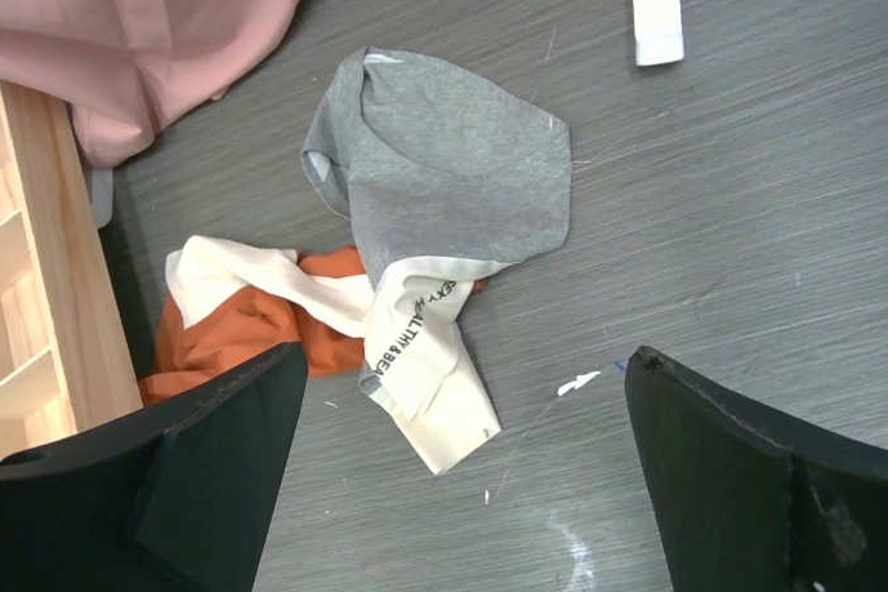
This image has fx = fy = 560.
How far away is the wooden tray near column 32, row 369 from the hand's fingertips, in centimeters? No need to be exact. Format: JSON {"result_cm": 36}
